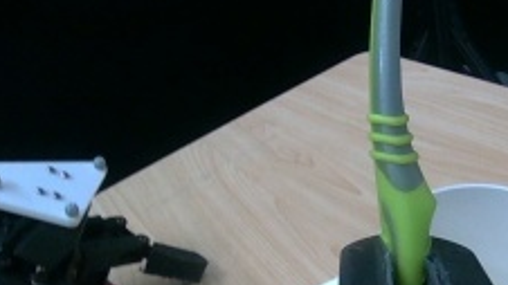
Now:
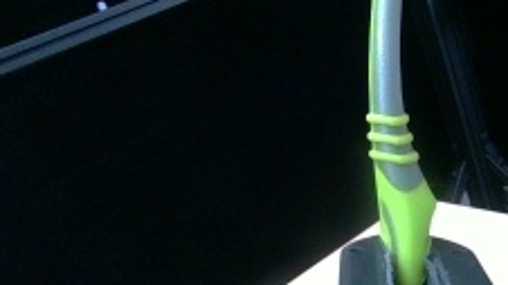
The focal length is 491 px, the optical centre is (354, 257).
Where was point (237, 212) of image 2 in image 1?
[182, 54]
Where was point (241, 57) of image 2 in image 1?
out of view
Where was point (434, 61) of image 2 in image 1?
out of view
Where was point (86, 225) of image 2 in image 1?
[9, 46]
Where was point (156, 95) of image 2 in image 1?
out of view
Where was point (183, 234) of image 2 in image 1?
[121, 71]
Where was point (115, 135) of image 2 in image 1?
out of view
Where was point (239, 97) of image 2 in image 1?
out of view
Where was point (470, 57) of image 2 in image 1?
out of view
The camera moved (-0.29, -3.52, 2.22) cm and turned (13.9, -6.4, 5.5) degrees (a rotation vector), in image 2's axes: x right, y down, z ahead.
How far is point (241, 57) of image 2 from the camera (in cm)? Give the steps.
Same point in image 1: out of view, so can't triangulate
Depth: about 114.4 cm
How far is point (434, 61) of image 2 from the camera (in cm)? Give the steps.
Same point in image 1: out of view, so can't triangulate
Depth: about 128.2 cm
